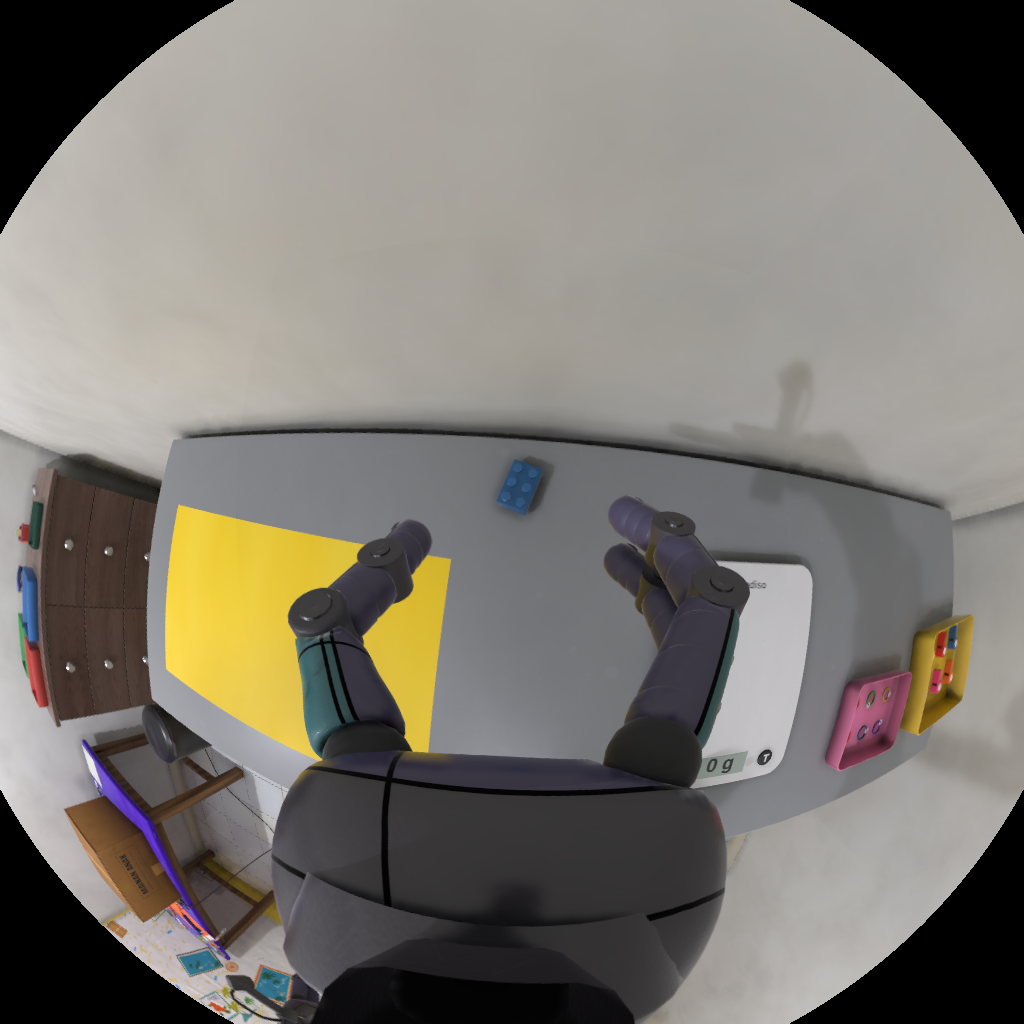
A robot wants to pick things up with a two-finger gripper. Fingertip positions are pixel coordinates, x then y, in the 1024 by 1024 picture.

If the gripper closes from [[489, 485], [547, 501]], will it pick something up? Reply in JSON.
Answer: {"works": true}

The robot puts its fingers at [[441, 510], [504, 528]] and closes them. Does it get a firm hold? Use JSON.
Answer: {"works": false, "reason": "misses"}

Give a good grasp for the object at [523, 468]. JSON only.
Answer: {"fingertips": [[494, 478], [546, 499]]}

